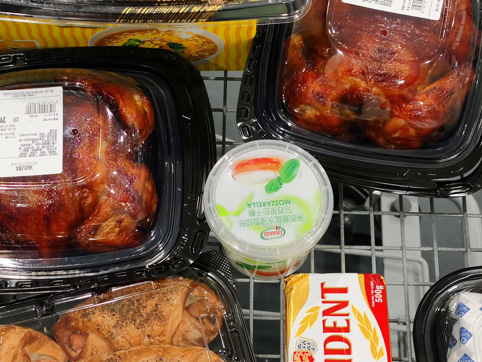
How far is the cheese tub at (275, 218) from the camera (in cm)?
79.2
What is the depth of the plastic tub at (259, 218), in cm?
79.2
